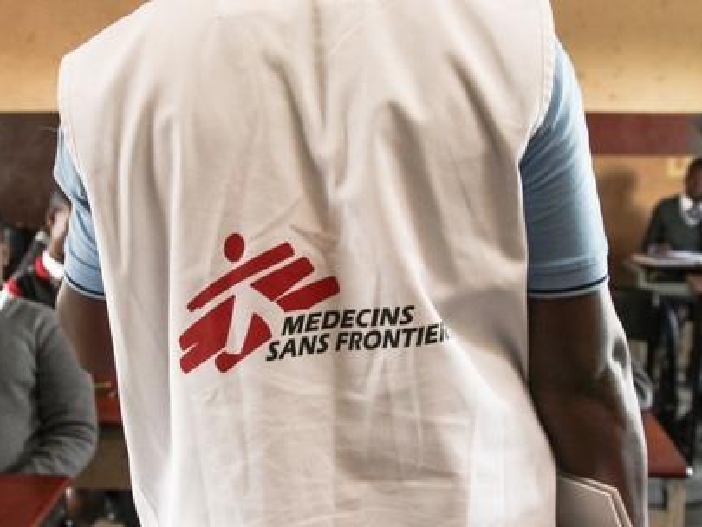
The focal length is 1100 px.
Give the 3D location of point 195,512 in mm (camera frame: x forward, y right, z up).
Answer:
(849, -122, -194)

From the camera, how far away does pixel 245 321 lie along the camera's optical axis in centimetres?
81

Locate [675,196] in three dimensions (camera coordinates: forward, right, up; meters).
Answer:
(7.27, 2.11, 0.43)

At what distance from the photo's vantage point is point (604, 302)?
0.90 meters

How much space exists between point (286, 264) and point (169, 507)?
24 cm

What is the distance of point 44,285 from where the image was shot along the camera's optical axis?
11.8ft

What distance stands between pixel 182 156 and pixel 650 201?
7452 mm

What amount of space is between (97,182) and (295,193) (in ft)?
0.54

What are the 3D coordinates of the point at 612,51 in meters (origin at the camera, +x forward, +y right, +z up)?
(7.86, 1.84, 1.50)

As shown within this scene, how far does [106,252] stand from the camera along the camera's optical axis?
87 centimetres

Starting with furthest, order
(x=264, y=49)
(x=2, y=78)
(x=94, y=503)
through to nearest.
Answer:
(x=2, y=78)
(x=94, y=503)
(x=264, y=49)

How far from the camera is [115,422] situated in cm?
294

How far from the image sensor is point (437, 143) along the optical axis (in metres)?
0.80

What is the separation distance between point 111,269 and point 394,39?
0.29 metres

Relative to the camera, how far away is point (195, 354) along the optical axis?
83 cm

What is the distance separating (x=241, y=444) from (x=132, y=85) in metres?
0.28

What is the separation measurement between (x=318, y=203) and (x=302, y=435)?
0.56 feet

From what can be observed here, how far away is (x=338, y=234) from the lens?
0.80 m

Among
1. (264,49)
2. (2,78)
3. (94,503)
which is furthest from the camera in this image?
(2,78)

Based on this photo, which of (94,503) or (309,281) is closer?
(309,281)

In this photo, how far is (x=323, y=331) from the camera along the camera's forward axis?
0.81 metres

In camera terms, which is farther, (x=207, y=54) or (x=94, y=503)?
(x=94, y=503)
